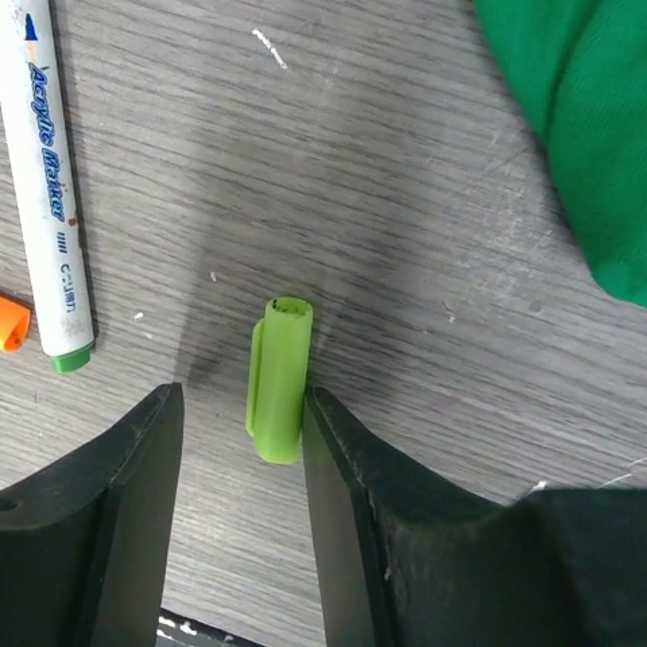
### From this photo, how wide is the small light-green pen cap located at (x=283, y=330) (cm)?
Around 1.4 cm, I'd say.

